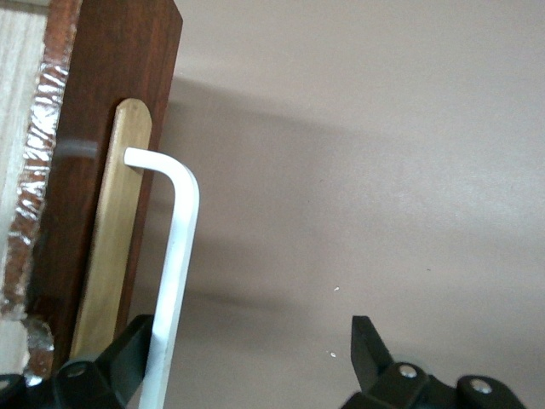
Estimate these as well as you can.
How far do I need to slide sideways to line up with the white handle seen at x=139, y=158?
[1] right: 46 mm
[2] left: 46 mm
[2]
